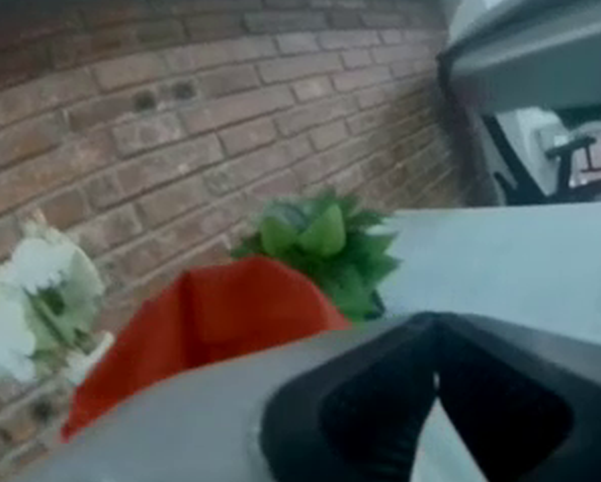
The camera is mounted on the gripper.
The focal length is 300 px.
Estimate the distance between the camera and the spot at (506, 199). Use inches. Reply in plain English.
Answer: Somewhere near 37.4 inches.
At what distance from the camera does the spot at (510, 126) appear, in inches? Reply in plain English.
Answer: Its depth is about 39.4 inches.
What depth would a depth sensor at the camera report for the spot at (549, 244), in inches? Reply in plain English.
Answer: Roughly 15.8 inches from the viewpoint.
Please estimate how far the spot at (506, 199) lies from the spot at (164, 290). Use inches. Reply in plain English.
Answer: I get 44.2 inches.
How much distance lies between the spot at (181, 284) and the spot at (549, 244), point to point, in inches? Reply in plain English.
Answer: roughly 20.4 inches
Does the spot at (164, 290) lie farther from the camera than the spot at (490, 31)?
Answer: yes
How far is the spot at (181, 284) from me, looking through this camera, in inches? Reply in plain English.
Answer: It's roughly 9.3 inches from the lens.
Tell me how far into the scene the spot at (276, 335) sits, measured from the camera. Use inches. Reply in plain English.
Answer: 8.5 inches from the camera.
